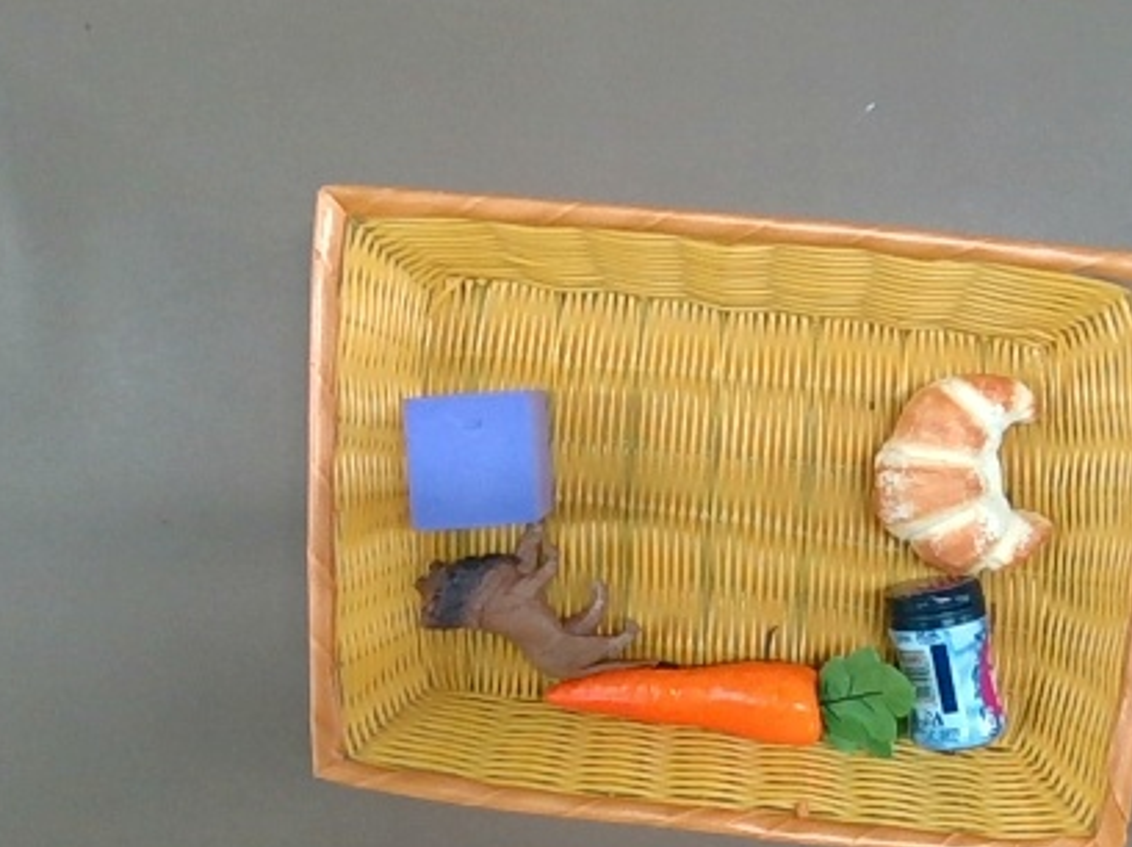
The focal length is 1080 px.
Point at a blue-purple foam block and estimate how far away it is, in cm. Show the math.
Location: (477, 447)
Edge pixels: (407, 465), (548, 455)
Size in pixels = √((548 − 407)² + (465 − 455)²) = 141 px
Physical size ≈ 6.6 cm
Depth = focal length × physical size / size in pixels = 1080 × 6.6 / 141 = 50.6 cm
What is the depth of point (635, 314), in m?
0.55
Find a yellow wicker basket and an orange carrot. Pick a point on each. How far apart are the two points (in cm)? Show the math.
Yellow wicker basket: at (729, 361), depth ≈ 54.7 cm
Orange carrot: at (759, 701), depth ≈ 53.7 cm
Offset in the image plane ≈ 17.2 cm
Depth offset = 54.7 − 53.7 = 1.0 cm
Straight-line distance = √(offset in the image plane² + depth offset²) = √(17.2² + 1.0²) = 17.2 cm
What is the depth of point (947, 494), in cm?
50.9
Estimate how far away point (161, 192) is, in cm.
55.5
